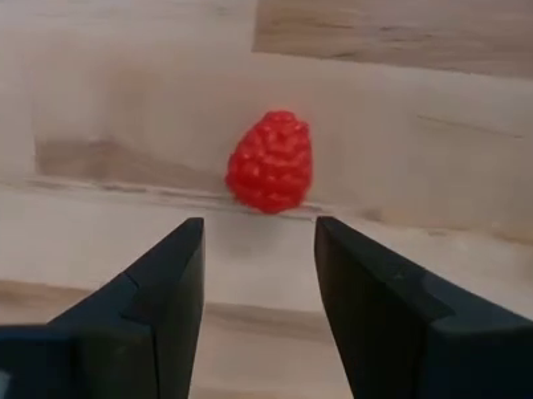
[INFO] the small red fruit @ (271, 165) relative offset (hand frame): right: 0.002 m, up: 0.015 m, forward: 0.011 m
